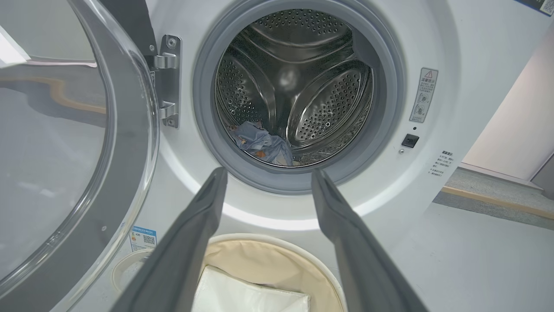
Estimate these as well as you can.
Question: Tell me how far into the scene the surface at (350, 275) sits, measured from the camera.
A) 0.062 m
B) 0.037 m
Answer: A

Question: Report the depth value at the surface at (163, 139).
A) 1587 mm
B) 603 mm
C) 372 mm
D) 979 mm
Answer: C

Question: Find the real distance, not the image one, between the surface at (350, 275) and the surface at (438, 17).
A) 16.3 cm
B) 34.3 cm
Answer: B

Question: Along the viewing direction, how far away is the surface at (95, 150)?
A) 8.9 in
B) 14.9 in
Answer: A

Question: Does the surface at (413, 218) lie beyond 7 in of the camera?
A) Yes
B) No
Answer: A

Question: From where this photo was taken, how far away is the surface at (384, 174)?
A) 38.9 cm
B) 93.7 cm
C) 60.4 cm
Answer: A

